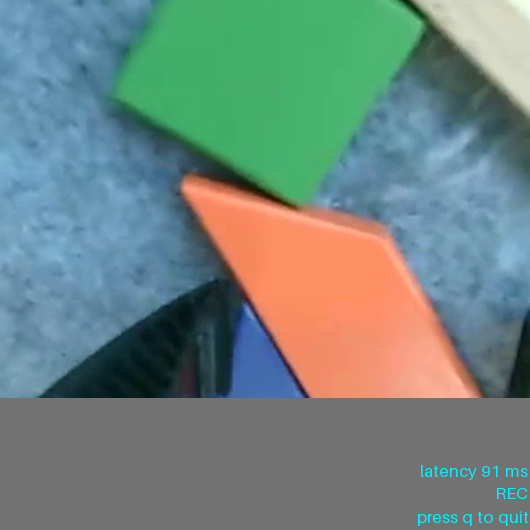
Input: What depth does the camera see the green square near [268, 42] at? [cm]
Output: approximately 10.2 centimetres
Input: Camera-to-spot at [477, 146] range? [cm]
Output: approximately 11.3 centimetres
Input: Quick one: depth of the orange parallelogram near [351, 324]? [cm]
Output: approximately 11.4 centimetres
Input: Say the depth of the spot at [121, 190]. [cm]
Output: approximately 12.0 centimetres
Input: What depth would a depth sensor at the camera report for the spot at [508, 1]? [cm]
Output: approximately 9.8 centimetres
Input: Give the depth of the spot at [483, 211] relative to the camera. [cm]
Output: approximately 11.7 centimetres
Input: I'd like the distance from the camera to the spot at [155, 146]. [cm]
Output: approximately 11.7 centimetres
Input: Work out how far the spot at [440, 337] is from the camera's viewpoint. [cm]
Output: approximately 11.4 centimetres
